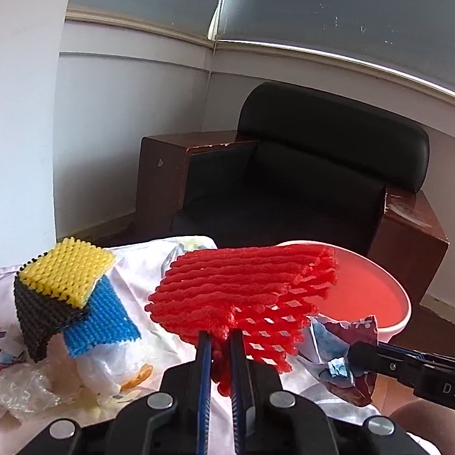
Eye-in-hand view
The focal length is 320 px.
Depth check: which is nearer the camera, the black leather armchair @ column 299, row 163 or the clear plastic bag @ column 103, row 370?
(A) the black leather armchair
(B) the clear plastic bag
(B) the clear plastic bag
